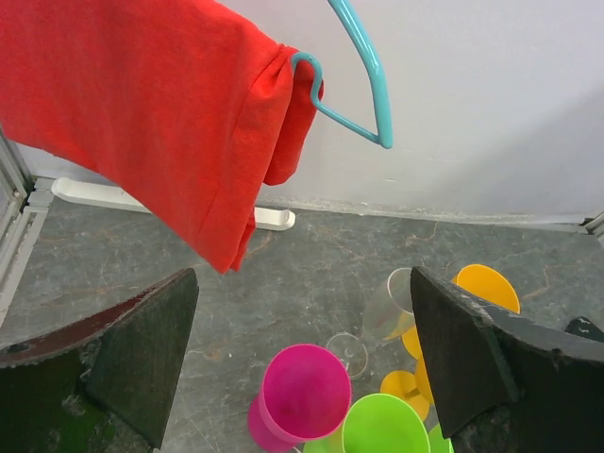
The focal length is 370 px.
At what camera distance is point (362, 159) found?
0.597 meters

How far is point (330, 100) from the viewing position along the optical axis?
19.91 inches

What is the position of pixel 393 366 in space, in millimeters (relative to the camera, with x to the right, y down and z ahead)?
(125, 206, 538)

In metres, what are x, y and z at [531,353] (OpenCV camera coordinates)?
(0.042, 0.024, 0.068)

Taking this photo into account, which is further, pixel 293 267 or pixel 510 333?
pixel 293 267

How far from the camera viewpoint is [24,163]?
0.571 m

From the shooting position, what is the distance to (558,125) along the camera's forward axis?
1.908 ft

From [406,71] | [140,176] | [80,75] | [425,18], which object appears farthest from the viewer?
[406,71]

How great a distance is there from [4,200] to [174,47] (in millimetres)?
495

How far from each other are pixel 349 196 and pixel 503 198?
0.321m

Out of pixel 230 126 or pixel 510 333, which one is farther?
pixel 230 126

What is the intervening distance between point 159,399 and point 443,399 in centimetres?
8.6

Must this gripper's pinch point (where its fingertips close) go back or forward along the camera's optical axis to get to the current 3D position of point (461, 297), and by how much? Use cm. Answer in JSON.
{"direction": "back", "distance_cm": 4.3}

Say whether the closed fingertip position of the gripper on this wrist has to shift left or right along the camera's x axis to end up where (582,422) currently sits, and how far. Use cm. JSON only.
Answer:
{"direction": "right", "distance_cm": 4.7}

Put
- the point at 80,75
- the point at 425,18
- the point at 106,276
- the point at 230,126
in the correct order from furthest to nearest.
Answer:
the point at 106,276
the point at 425,18
the point at 80,75
the point at 230,126

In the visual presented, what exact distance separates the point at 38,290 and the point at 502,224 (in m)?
0.836

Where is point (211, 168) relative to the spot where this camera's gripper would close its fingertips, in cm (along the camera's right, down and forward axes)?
(-7.2, -6.4, 13.5)

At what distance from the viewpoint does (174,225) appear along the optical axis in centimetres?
36.5

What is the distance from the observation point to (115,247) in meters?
0.543

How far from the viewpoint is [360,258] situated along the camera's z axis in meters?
0.642

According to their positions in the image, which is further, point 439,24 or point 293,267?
point 293,267

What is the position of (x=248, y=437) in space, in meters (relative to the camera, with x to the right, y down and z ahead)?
(-0.072, 0.256, 0.442)

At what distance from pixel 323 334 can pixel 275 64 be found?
41.3 centimetres

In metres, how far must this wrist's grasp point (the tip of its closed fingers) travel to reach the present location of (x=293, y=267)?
0.452

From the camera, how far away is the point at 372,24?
42.8cm

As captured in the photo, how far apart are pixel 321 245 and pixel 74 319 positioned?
1.232 ft

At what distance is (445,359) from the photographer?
0.109 m
